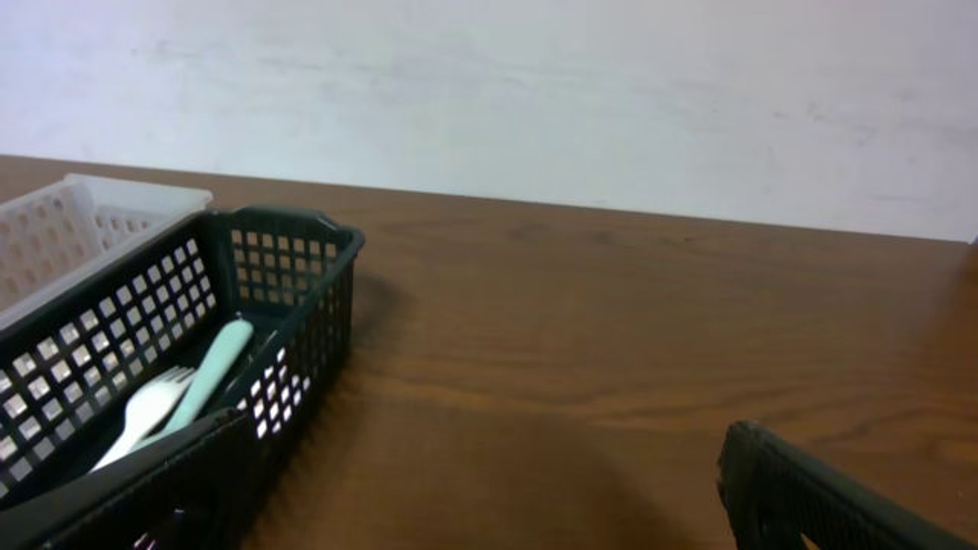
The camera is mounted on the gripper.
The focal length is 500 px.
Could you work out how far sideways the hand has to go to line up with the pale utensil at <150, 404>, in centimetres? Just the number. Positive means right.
-19.9
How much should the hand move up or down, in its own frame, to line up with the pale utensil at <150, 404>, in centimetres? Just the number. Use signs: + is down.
12.1
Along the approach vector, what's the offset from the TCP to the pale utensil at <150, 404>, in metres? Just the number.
0.160
